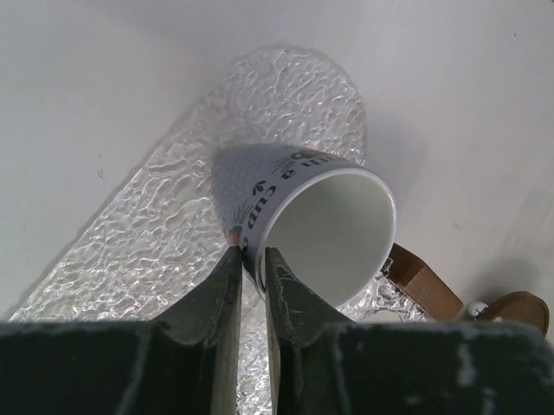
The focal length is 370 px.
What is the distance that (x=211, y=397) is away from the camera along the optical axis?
0.060 m

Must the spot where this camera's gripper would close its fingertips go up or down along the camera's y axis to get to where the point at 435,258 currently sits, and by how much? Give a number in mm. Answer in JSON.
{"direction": "down", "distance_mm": 25}

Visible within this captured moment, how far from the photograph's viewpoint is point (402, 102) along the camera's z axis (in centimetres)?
25.5

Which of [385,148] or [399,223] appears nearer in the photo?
[385,148]

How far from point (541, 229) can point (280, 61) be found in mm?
310

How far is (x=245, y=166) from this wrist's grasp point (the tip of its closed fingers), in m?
0.046

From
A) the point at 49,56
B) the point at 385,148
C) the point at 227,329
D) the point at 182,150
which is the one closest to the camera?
the point at 227,329

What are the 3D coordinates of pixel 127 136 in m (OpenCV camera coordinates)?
(-0.079, -0.038, 0.192)

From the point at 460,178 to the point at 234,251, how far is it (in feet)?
0.764

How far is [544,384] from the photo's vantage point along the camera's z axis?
32 millimetres

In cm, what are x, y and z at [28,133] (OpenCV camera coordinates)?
(-12.1, -3.6, 17.3)

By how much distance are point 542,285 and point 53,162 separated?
456 millimetres

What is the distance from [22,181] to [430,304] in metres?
0.226

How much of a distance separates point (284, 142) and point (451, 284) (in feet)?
0.707

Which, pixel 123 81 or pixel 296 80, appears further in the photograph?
pixel 296 80

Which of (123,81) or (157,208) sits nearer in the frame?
(123,81)

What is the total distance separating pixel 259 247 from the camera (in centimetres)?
13.5

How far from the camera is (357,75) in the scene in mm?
235

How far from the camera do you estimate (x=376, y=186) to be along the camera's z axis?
0.155 meters

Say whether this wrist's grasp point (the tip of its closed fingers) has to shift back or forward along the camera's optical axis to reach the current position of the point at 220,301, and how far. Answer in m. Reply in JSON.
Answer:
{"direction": "back", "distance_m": 0.060}

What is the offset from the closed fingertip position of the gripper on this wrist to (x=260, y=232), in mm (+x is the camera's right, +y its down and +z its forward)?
(4, -9, -14)

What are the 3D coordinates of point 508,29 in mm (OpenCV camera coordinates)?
(164, -126, 271)

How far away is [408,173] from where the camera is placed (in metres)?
0.277

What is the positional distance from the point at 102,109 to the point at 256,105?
0.272ft

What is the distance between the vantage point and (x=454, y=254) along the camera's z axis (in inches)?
12.85

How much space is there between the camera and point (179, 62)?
191mm

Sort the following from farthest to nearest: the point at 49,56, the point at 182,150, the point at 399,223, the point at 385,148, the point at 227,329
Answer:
the point at 399,223 > the point at 385,148 > the point at 182,150 > the point at 49,56 > the point at 227,329
